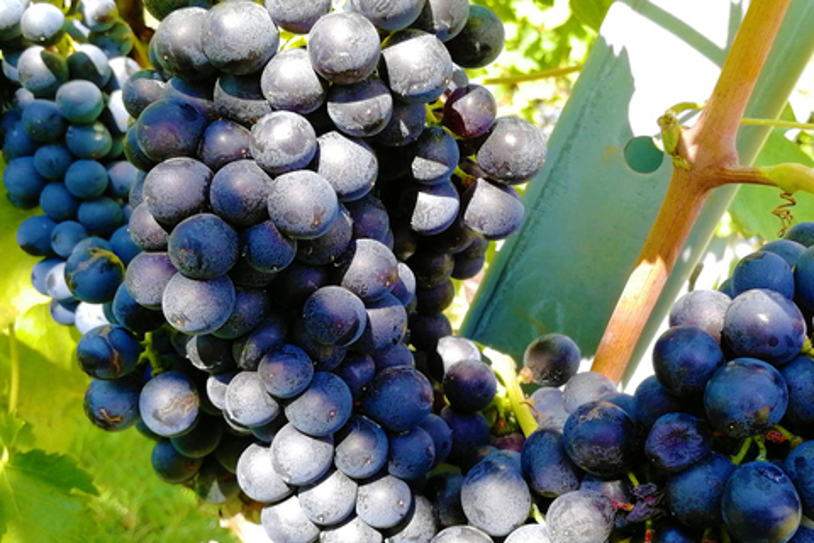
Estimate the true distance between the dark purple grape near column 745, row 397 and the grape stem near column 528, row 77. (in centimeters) about 12.7 centimeters
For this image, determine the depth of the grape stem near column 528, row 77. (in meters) about 0.293 meters
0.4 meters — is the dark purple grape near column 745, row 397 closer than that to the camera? yes
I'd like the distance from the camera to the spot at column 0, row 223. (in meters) about 0.306 meters
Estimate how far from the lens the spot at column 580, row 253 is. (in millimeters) about 263 millimeters
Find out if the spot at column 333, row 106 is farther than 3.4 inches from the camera yes
